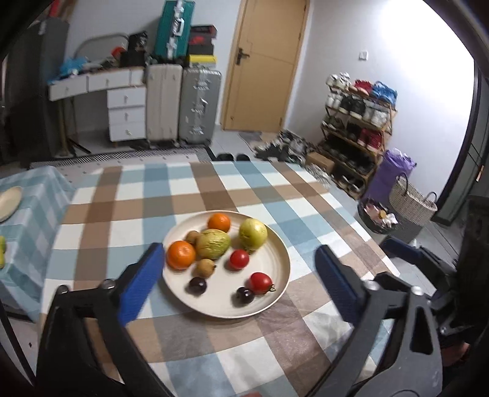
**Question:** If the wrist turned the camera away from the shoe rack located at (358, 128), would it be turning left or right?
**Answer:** left

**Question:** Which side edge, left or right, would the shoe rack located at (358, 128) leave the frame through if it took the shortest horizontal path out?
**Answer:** right

